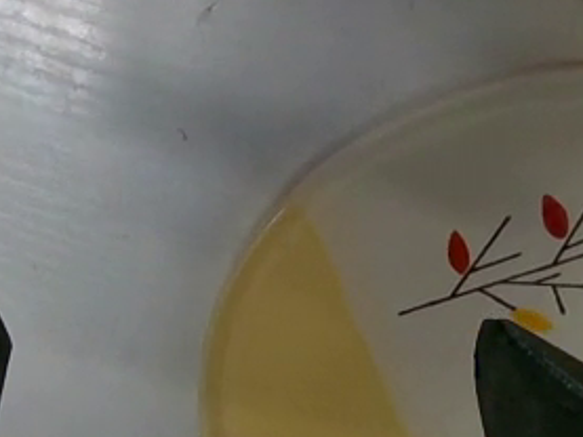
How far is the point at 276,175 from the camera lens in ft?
0.746

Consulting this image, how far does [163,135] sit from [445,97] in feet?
0.248

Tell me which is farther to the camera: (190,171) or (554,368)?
(190,171)

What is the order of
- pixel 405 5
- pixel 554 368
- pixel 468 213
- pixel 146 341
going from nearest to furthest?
1. pixel 554 368
2. pixel 405 5
3. pixel 468 213
4. pixel 146 341

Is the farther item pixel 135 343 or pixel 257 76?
pixel 135 343

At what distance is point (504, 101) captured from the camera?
8.52 inches

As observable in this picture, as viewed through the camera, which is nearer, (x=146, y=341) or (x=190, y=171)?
(x=190, y=171)

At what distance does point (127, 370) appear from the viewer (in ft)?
0.837

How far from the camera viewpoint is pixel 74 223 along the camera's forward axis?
0.232 m

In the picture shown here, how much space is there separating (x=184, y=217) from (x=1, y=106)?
5.7 centimetres

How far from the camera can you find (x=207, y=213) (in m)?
0.232

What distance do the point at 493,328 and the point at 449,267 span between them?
0.095m

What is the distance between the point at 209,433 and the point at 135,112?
10.3cm

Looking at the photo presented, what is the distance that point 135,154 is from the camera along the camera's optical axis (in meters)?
0.224

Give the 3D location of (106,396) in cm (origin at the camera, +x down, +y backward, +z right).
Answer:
(5.7, -25.9, -5.9)

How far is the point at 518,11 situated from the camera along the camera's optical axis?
0.210 meters

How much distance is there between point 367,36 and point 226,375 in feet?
0.354

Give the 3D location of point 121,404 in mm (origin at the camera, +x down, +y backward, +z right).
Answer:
(60, -261, -55)

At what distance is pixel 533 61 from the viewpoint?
0.215 metres

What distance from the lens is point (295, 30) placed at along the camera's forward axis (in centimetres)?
21.0

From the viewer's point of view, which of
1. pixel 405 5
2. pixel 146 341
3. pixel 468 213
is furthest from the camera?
pixel 146 341

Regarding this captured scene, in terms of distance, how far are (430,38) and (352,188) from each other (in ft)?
0.145

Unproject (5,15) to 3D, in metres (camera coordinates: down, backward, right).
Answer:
(-0.051, -0.206, -0.072)
